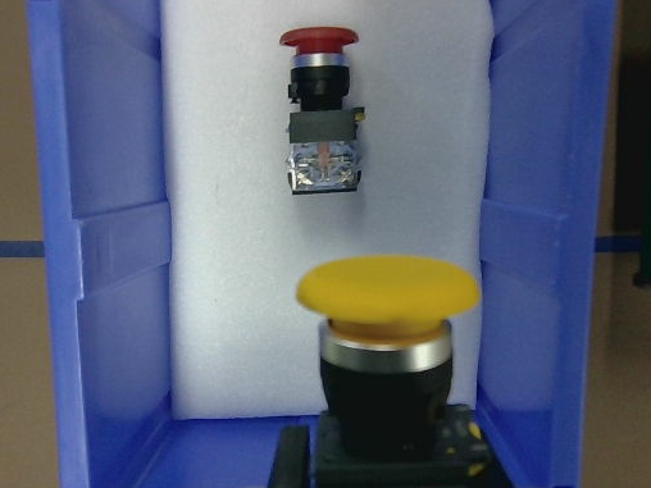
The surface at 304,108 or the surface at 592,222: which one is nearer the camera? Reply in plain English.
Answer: The surface at 592,222 sits closer.
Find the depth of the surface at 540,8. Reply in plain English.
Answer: Estimated at 242 millimetres.
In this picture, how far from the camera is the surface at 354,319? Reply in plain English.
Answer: Around 119 millimetres.
